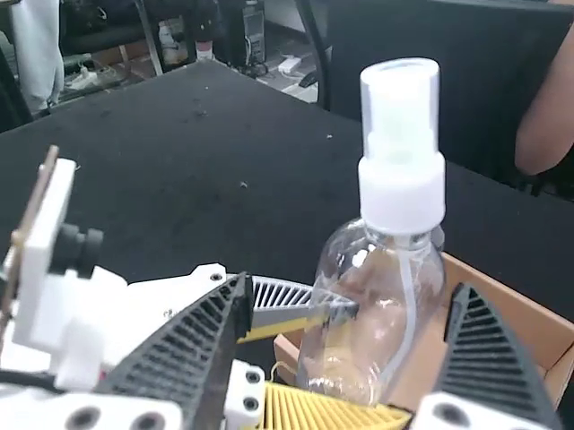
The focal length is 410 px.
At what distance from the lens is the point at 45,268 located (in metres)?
0.10

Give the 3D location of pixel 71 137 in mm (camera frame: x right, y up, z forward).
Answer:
(-269, 96, 526)

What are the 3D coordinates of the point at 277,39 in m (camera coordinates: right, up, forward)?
(-0.015, 1.025, 2.433)

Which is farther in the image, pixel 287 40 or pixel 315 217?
pixel 287 40

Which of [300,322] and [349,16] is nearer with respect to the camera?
[300,322]

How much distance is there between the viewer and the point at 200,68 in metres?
0.64

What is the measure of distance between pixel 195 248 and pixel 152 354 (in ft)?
0.99

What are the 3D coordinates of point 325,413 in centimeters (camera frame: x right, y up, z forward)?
(1.6, -7.0, 14.2)

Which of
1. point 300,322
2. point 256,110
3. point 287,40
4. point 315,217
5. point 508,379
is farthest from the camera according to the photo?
point 287,40

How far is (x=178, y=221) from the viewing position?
0.41 m

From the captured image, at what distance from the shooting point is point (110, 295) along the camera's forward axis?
0.14 metres

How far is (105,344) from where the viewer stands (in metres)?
0.12

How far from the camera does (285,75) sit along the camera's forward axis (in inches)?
83.23

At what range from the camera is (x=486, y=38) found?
1.569 ft

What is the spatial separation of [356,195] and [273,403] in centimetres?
31.3

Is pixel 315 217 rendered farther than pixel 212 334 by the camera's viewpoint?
Yes

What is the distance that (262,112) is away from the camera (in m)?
0.55

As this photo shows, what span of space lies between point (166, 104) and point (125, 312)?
0.48 metres

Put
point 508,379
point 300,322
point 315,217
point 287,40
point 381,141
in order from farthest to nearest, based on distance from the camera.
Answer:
point 287,40 → point 315,217 → point 300,322 → point 381,141 → point 508,379

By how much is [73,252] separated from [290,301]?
10.2cm

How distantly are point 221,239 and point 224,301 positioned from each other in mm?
283

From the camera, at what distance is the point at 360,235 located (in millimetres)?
128
